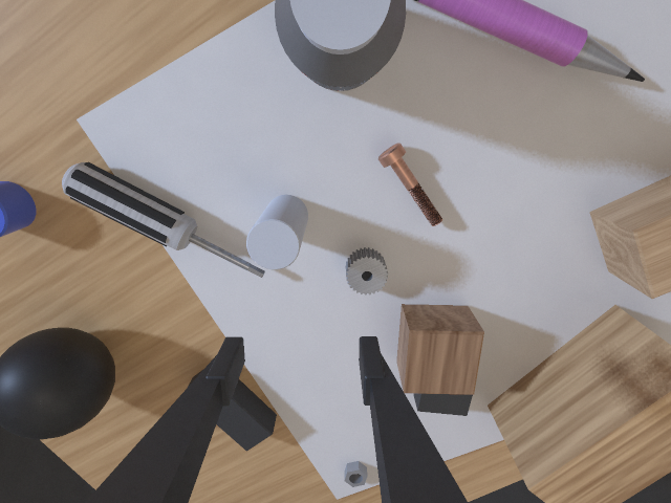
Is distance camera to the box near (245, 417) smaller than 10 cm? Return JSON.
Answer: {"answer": false}
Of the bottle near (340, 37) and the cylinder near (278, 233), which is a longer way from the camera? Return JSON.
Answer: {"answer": "cylinder"}
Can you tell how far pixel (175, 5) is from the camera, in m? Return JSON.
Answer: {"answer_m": 0.214}
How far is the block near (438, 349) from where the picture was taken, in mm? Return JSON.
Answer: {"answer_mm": 240}
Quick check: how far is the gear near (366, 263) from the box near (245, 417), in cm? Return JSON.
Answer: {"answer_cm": 13.9}
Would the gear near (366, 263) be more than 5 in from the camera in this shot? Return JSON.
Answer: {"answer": true}
